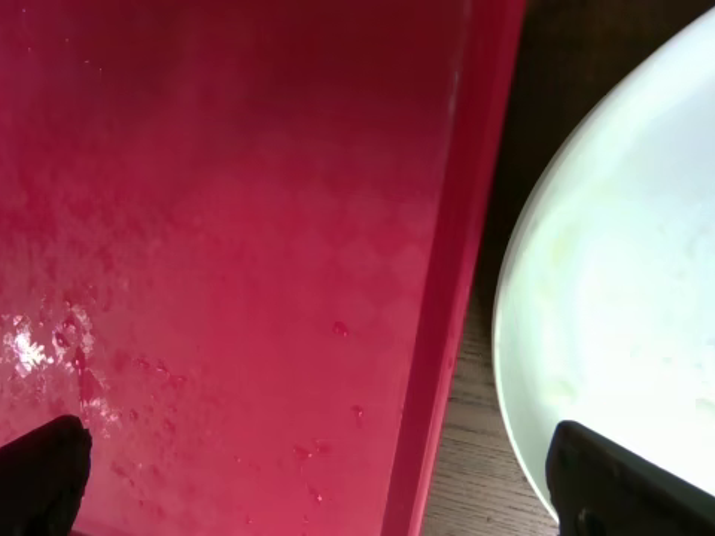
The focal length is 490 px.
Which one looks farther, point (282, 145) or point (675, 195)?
point (282, 145)

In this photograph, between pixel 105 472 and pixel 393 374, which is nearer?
pixel 393 374

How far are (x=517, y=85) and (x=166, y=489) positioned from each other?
0.699 feet

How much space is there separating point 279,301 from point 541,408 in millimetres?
95

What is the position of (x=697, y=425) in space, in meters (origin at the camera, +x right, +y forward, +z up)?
(0.105, 0.158, -0.049)

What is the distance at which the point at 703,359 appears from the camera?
0.506 feet

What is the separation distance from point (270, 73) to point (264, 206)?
1.82 inches

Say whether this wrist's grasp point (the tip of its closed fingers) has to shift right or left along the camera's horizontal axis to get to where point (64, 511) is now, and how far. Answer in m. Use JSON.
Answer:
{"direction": "left", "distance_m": 0.045}

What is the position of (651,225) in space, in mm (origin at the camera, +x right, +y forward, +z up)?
(85, 147, 12)

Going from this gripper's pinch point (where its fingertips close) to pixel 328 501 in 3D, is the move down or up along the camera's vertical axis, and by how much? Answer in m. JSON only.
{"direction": "down", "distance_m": 0.058}

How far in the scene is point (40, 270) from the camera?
0.663ft

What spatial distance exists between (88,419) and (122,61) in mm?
156

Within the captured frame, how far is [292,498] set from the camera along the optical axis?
0.638 feet

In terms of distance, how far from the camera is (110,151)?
0.605 feet

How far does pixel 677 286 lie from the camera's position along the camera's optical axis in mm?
151

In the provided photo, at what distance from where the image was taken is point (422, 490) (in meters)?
0.174

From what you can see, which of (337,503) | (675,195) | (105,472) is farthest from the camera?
(105,472)

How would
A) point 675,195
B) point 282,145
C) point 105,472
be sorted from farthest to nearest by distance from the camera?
point 105,472, point 282,145, point 675,195

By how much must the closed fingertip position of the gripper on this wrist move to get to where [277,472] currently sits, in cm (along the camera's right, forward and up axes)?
(-2.4, 9.9, -4.9)

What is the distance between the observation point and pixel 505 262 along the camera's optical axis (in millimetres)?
144

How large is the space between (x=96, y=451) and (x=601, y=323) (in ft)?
0.710

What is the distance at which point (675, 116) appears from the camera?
0.135 m

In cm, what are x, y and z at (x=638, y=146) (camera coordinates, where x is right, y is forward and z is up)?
(7.6, 13.8, 3.3)

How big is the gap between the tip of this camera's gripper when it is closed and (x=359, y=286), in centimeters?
8.5

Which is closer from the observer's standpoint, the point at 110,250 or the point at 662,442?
the point at 662,442

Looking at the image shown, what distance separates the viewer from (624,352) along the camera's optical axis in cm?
15.8

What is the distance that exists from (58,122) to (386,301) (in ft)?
0.497
